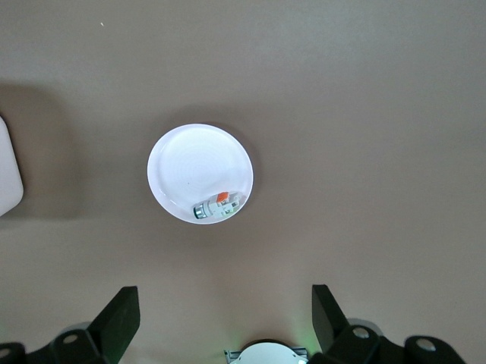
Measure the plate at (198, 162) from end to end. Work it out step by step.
Physical size ≈ 18.2 cm
Edge pixels: (147, 174), (252, 174)
Size in the image = 252 - 147 = 105 px
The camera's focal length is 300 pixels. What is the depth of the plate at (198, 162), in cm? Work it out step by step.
Depth = focal length · physical size / size in the image = 300 · 18.2 / 105 = 52.0 cm
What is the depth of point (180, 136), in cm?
49.3
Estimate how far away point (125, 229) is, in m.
0.576
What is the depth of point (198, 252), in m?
0.587
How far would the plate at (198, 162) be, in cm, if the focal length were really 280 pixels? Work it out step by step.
Depth = focal length · physical size / size in the image = 280 · 18.2 / 105 = 48.5 cm
